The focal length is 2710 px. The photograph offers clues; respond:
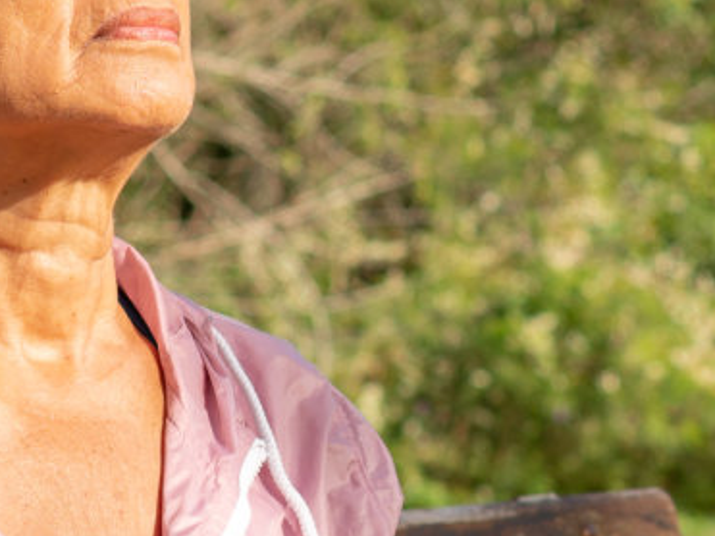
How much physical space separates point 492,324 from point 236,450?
9.75m

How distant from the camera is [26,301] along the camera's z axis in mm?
2012

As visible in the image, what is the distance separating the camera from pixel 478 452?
1191cm

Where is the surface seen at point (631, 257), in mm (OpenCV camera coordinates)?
(1314, -51, 12941)

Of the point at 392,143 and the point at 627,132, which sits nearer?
the point at 392,143

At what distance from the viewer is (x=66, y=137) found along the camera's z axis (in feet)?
6.33

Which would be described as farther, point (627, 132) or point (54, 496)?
point (627, 132)

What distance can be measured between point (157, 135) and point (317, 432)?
12.3 inches

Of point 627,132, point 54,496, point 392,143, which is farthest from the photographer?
point 627,132

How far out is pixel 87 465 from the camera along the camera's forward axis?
6.50 feet

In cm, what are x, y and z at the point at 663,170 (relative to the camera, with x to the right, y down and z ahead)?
(152, -48, 1335)

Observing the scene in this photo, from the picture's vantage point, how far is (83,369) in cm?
204

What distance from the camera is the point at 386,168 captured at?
1056 centimetres

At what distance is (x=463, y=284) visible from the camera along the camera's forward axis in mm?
11507

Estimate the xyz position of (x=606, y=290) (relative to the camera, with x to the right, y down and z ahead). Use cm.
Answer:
(111, 10, 1200)

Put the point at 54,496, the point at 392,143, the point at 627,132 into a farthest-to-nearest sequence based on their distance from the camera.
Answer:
the point at 627,132 → the point at 392,143 → the point at 54,496

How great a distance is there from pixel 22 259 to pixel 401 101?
6121 mm

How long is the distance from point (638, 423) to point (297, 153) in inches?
119

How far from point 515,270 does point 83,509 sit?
993 centimetres

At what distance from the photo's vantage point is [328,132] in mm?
10243

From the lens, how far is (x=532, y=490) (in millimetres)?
11886

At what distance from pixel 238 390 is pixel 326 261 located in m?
6.95
